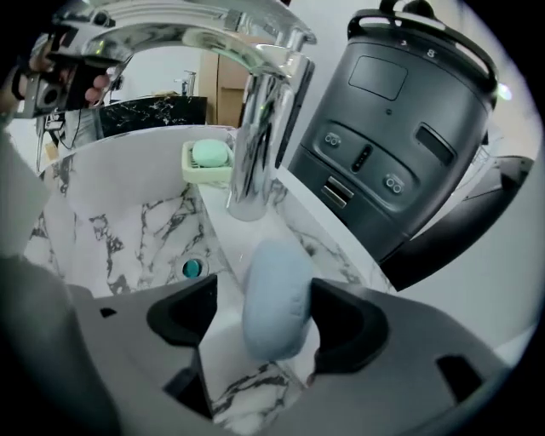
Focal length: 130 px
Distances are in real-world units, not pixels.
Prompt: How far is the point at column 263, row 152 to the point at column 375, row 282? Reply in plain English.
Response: My estimate is 0.15 m.

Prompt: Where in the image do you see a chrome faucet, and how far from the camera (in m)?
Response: column 255, row 127, 0.08 m

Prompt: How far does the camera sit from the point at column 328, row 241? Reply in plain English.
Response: Close to 0.11 m.

